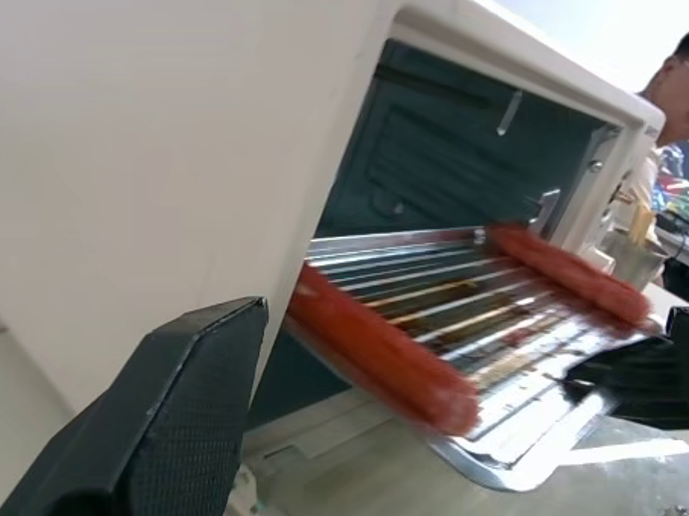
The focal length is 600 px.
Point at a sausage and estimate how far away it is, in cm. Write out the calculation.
Location: (386, 361)
Edges: (360, 385), (400, 329)
Apparent size = sqrt((400 - 360)^2 + (385 - 329)^2) = 69 px
Actual size ≈ 2.2 cm
Distance = focal length * actual size / apparent size = 600 * 2.2 / 69 = 19.1 cm
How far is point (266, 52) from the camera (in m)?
0.156
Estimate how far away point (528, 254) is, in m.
0.393
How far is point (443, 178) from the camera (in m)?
0.451
